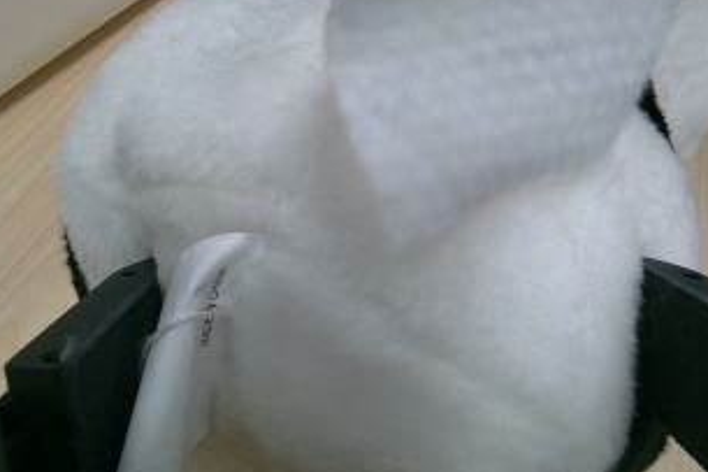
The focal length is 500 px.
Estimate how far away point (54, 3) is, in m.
0.213
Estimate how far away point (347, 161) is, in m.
0.067
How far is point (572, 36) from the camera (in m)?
0.067
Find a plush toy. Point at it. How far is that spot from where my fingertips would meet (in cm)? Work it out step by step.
Where the fingertips would meet: at (400, 275), depth ≈ 11.2 cm
Plush toy: at (386, 256), depth ≈ 6.7 cm
Forward = object depth - fingertip depth = 6.7 - 11.2 = -4.5 cm
Right of the fingertips ≈ -0.6 cm
Down from the fingertips ≈ -0.5 cm
Straight-line distance = √(forward² + right² + down²) = √((-4.5)² + (-0.6)² + (-0.5)²) = 4.6 cm
